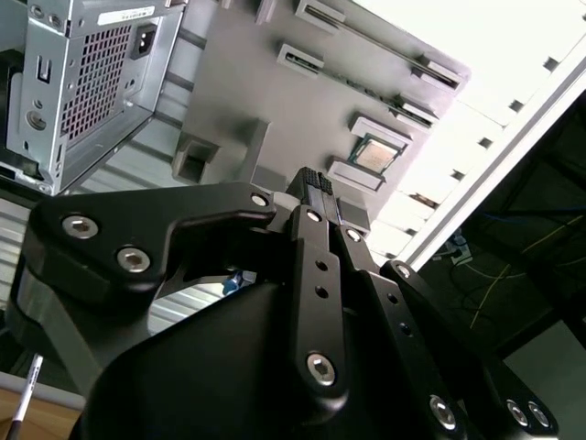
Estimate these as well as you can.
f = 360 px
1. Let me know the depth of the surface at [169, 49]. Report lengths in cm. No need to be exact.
31 centimetres.
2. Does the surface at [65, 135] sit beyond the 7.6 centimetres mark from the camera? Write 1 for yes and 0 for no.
1
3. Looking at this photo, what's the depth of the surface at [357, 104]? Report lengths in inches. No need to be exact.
13 inches.
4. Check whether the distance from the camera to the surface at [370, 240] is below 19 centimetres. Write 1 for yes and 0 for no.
0
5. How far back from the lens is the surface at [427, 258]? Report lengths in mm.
426 millimetres.
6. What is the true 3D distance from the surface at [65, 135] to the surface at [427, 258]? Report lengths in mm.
377 millimetres.
